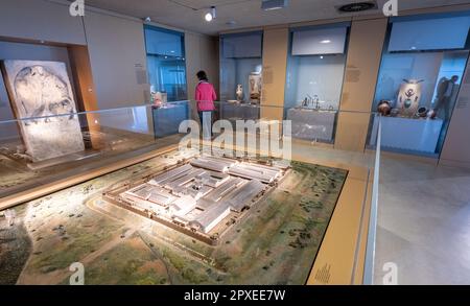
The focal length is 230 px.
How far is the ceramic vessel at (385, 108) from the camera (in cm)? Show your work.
Edge pixels: (384, 100), (384, 115)
True size ≈ 30.9 cm
Apparent size = 115 - 100 = 15 px
Distance from the camera = focal length · true size / apparent size = 230 · 30.9 / 15 = 473.8 cm
